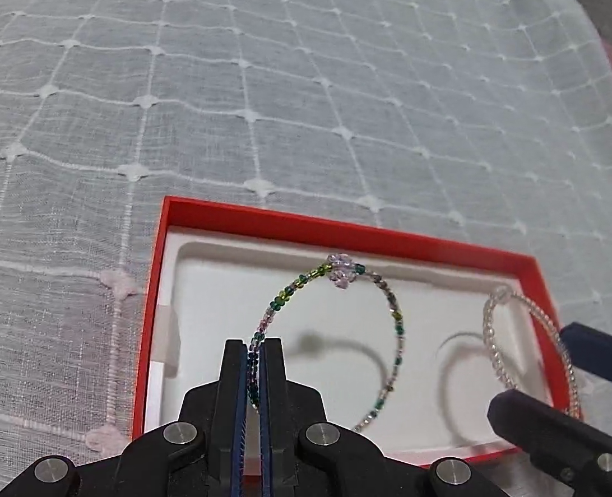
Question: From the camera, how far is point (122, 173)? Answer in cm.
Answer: approximately 20.4 cm

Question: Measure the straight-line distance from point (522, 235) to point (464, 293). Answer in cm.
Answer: approximately 16.0 cm

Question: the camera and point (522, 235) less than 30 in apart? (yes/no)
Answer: yes

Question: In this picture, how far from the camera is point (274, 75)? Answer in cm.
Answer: approximately 31.5 cm

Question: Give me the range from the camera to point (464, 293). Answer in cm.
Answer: approximately 18.3 cm

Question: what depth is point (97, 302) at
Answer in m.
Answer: approximately 0.159 m

